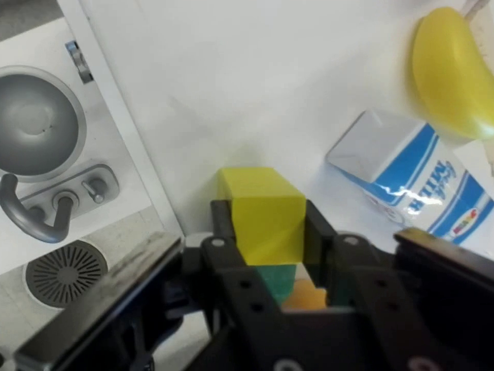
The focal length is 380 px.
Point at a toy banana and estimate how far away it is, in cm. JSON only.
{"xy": [456, 75], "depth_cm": 19.6}
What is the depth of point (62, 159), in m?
0.569
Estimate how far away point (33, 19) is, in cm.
91.4
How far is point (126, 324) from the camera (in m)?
0.093
